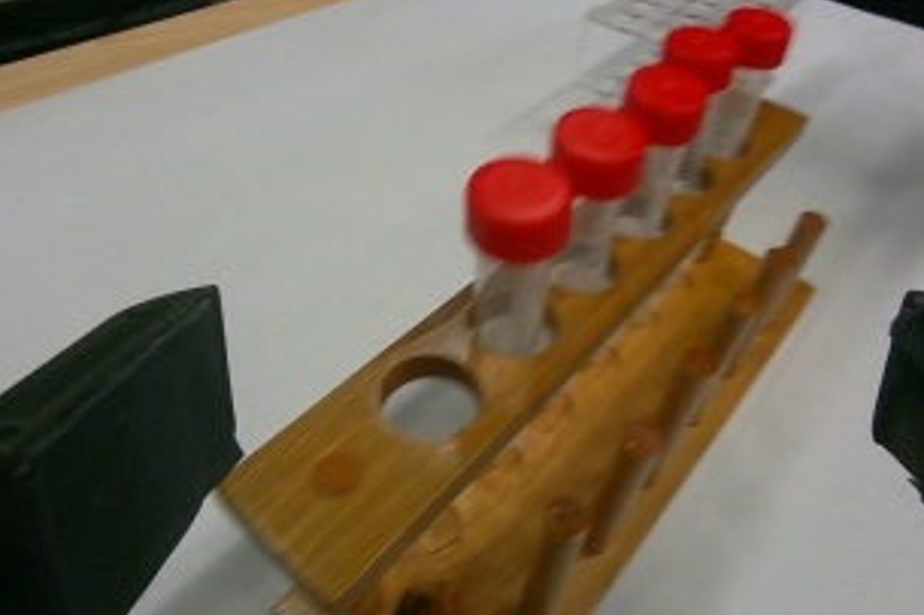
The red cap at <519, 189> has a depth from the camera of 12.8 cm.
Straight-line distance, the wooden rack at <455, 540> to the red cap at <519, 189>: 11.7 cm.
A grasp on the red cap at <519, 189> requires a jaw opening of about 1.9 cm.
